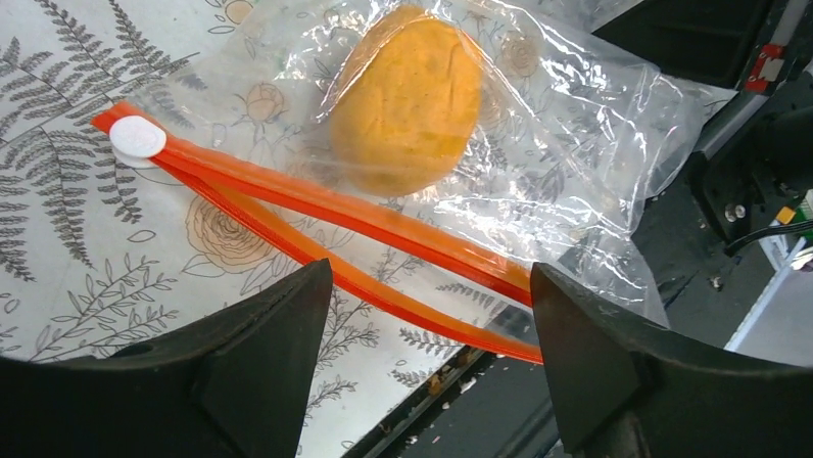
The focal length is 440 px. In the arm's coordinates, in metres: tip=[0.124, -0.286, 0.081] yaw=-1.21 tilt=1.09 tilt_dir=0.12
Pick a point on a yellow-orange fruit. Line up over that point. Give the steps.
Yellow-orange fruit: at (404, 115)
Spot straight below the gripper: (378, 276)
Gap right in the image ≈ 0.000 m
Gap up in the image ≈ 0.064 m
Image right, in the arm's axes = (cos(yaw), sin(yaw)) = (cos(-1.21), sin(-1.21)) = (0.353, -0.936)
Image up, in the arm's axes = (-sin(yaw), cos(yaw)) = (0.936, 0.353)
Move = gap right × image right + gap up × image up = 0.000 × (0.353, -0.936) + 0.064 × (0.936, 0.353) = (0.060, 0.023) m
Target = tip + move = (0.124, -0.286) + (0.060, 0.023) = (0.184, -0.263) m
Length of the move = √(0.060² + 0.023²) = 0.064 m
Lined up before moving (within 0.02 m)? 0.064 ≥ 0.02, so no
